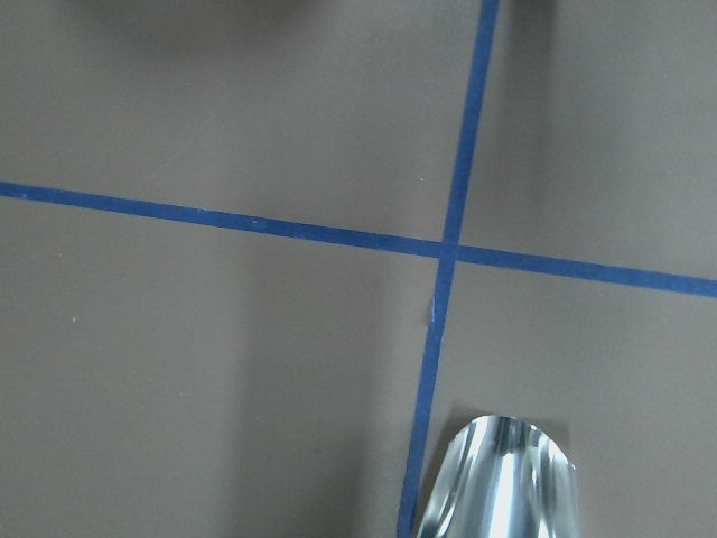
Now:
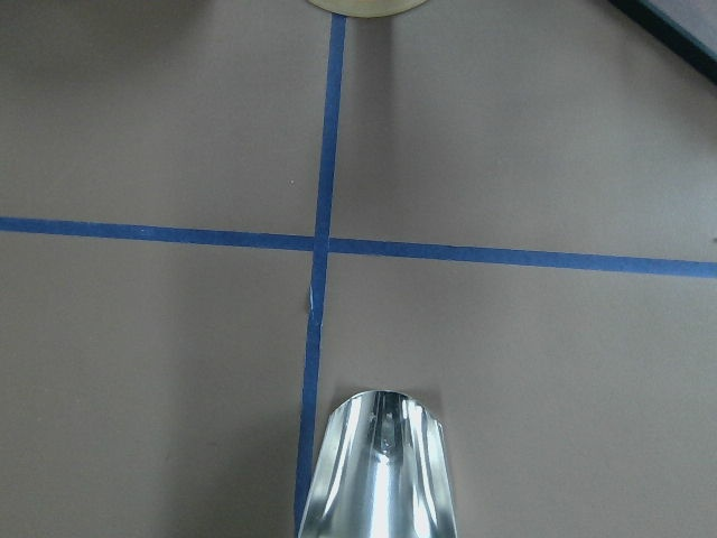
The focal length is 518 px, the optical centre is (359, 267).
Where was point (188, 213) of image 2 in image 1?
[305, 206]
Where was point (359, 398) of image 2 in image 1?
[483, 421]
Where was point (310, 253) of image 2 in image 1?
[436, 260]
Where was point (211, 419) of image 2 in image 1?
[317, 427]
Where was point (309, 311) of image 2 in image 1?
[430, 323]
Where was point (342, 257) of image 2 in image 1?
[471, 267]
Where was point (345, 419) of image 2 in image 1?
[467, 442]
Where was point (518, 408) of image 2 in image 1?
[657, 451]
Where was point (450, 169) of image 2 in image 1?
[607, 176]
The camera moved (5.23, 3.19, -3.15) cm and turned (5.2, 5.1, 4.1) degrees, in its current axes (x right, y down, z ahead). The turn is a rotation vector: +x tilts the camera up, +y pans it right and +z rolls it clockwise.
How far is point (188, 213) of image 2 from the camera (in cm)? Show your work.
Match in image 1: (305, 206)
Lens distortion: small
Corrected for the turn = (305, 206) rotated by (-5.2, -5.1, -4.1) degrees = (256, 258)
Disparity in x = 256 − 188 = 68 px
Pixels from centre = 256 − 359 = -103 px
Depth = (focal length × move right − pixels from centre × move ahead) / disparity = (518 × 5.23 − (-103) × (-3.15)) / 68 = (2709.14 − 324.45) / 68 = 2384.69 / 68 = 35.1 cm
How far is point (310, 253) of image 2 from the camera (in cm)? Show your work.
Match in image 1: (436, 260)
Lens distortion: small
Corrected for the turn = (436, 260) rotated by (-5.2, -5.1, -4.1) degrees = (390, 303)
Disparity in x = 390 − 310 = 80 px
Pixels from centre = 390 − 359 = 31 px
Depth = (focal length × move right − pixels from centre × move ahead) / disparity = (518 × 5.23 − 31 × (-3.15)) / 80 = (2709.14 − (-97.65)) / 80 = 2806.79 / 80 = 35.1 cm
